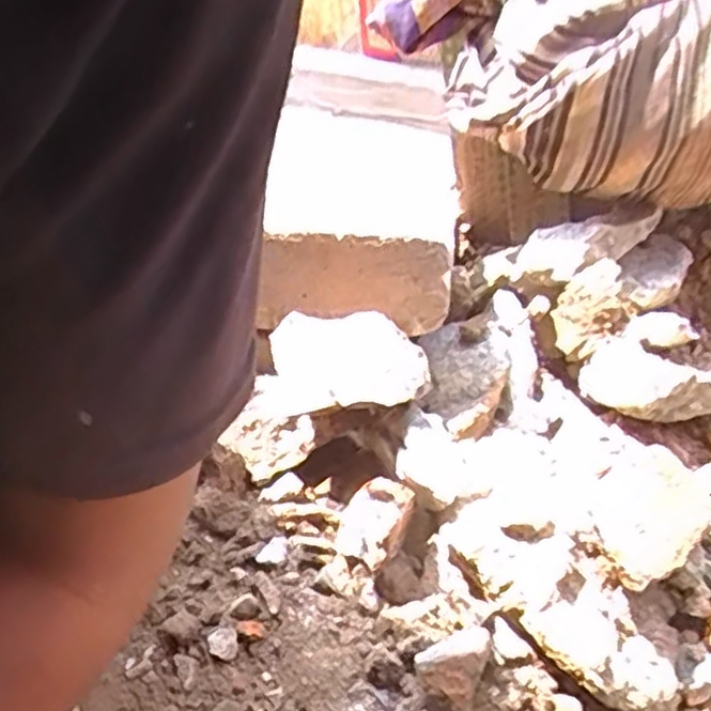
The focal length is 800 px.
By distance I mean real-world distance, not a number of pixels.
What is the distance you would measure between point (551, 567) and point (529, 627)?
0.04 meters

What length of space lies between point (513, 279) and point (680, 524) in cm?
25.1

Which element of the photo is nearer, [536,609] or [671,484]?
[536,609]

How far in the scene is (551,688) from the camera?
0.45 meters

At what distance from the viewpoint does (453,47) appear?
2.293ft

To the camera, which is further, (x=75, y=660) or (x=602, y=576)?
(x=602, y=576)

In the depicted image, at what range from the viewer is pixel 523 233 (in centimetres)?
73.7

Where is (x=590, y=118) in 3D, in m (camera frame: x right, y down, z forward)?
(0.165, -0.164, 0.595)

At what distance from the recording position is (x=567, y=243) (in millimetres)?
624

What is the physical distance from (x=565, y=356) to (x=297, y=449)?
0.752 ft

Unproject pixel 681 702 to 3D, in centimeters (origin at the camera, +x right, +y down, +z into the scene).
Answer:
(20.7, 22.1, 49.5)

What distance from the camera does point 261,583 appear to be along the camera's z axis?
0.49 metres

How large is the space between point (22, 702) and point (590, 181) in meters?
0.50

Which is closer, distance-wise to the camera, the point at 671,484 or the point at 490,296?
the point at 671,484

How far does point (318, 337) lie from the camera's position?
0.50 meters

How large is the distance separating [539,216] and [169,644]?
475 millimetres

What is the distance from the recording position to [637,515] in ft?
1.59

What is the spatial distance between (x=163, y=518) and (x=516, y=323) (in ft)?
1.37

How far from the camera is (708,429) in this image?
0.57m

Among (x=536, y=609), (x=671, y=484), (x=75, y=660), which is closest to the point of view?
(x=75, y=660)

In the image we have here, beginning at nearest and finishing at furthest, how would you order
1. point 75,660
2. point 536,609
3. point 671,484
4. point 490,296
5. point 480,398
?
point 75,660 → point 536,609 → point 671,484 → point 480,398 → point 490,296

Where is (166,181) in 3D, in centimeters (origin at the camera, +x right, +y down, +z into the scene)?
(-5.2, -4.7, 22.3)

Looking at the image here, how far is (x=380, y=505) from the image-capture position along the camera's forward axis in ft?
1.53
